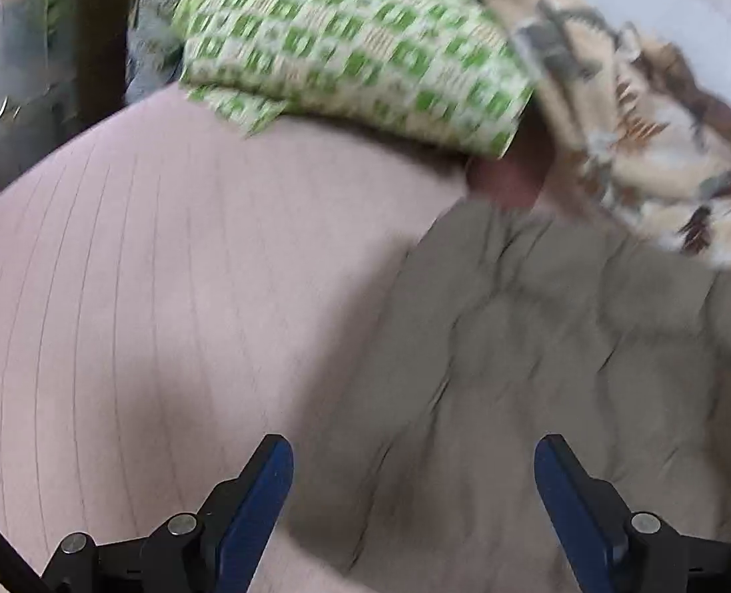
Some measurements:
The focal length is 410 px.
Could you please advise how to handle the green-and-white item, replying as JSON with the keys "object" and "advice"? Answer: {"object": "green-and-white item", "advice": "Pinch a fold of the fabric gently and lift slowly so it does not snag."}
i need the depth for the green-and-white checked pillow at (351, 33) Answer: 411 mm
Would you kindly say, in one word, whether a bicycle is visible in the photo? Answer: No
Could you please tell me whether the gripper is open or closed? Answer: It is open.
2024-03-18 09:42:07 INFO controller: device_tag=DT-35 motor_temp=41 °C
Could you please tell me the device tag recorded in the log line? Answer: DT-35
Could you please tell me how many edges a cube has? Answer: A cube has twelve edges.
